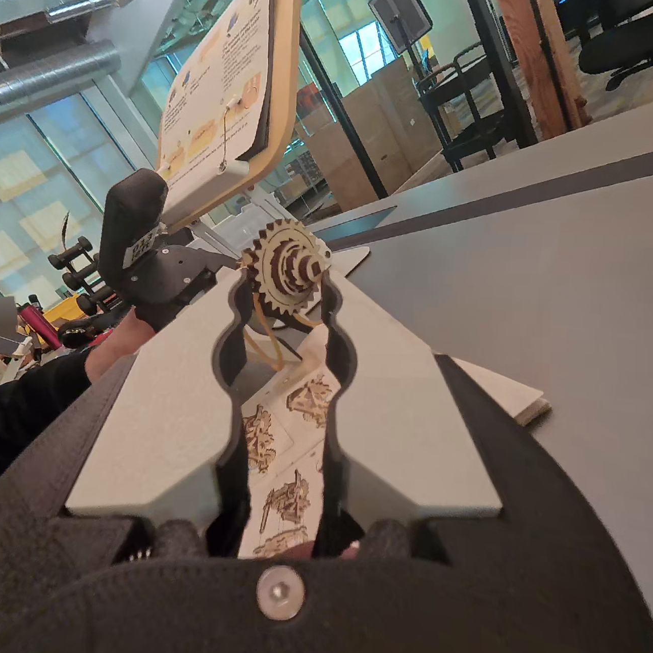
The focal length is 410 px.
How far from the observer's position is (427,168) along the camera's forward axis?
3.77 m

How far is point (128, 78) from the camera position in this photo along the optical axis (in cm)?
453.1

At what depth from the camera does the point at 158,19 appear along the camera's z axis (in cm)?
367.2

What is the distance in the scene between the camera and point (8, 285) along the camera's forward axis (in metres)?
4.28

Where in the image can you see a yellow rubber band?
[268,343]

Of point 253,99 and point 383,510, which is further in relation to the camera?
point 253,99

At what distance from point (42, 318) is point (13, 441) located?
1449 millimetres

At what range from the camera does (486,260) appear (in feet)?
1.13

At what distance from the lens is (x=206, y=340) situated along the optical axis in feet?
0.31

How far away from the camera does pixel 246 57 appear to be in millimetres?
421

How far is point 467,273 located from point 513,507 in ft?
0.97

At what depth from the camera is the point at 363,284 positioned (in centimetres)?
43.7

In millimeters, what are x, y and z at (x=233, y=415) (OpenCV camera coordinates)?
(-18, 17, 77)

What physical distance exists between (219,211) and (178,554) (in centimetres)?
494.5

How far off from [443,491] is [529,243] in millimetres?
310

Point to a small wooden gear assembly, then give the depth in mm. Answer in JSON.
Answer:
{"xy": [281, 265], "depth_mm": 138}

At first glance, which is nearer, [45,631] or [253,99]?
[45,631]

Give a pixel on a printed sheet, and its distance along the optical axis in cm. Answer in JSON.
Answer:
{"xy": [236, 79], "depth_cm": 43.5}

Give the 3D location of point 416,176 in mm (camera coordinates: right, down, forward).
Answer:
(798, -1387, 3766)

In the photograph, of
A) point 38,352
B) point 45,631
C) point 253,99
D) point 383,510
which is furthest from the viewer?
point 38,352
